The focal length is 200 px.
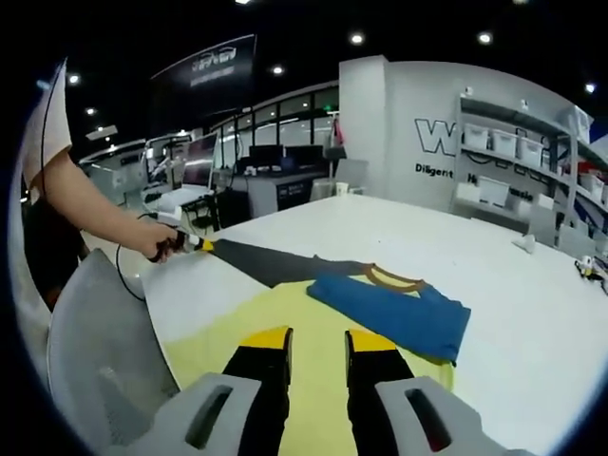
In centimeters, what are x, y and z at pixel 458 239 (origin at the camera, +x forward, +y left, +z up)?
(59.6, -51.7, -0.6)

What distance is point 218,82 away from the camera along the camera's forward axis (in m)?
0.513

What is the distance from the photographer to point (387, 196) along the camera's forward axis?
8.880 ft

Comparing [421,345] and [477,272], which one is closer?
[421,345]

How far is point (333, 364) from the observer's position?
9.01 inches

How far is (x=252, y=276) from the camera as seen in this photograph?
1.371 feet

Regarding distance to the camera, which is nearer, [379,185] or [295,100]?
[379,185]

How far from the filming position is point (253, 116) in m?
4.621

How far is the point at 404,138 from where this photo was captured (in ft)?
7.487

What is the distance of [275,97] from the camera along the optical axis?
148.50 inches

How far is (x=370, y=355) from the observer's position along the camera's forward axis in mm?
79

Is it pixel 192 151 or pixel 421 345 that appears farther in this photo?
pixel 192 151

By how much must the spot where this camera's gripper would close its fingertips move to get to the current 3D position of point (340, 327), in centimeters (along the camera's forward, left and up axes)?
(16.3, -2.8, -8.3)

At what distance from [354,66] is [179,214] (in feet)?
9.912

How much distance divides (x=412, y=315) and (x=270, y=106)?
5.324m

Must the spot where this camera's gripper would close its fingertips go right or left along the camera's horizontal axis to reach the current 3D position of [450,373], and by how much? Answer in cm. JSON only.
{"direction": "right", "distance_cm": 17.1}

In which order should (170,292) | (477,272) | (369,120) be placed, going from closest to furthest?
(170,292)
(477,272)
(369,120)

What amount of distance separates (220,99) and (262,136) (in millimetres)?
4743

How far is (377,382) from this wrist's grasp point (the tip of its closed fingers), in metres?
0.069

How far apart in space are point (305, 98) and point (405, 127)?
241.9 cm

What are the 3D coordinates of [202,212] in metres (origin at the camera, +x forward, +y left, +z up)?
(3.553, 2.241, 0.517)

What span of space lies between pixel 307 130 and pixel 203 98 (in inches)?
145.31

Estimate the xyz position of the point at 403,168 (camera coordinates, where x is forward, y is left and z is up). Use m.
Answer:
(2.440, -1.195, 0.946)

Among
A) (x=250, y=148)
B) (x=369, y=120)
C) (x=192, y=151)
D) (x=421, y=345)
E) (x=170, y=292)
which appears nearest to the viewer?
(x=421, y=345)

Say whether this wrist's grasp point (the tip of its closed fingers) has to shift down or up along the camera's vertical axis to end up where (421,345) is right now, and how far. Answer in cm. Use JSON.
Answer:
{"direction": "down", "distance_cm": 10.3}

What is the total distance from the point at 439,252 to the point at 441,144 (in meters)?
2.301

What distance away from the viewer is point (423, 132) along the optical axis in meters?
2.093
